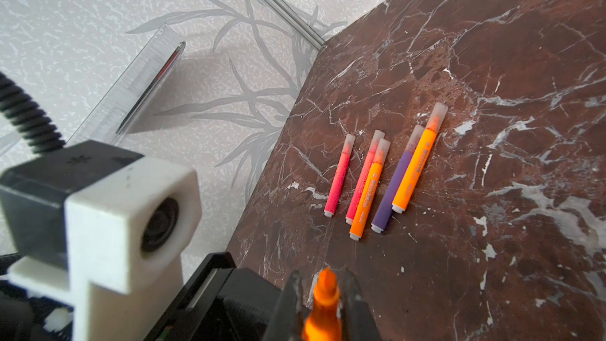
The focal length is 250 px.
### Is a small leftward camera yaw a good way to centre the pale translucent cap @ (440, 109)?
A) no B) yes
A

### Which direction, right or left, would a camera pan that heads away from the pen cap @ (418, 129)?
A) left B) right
A

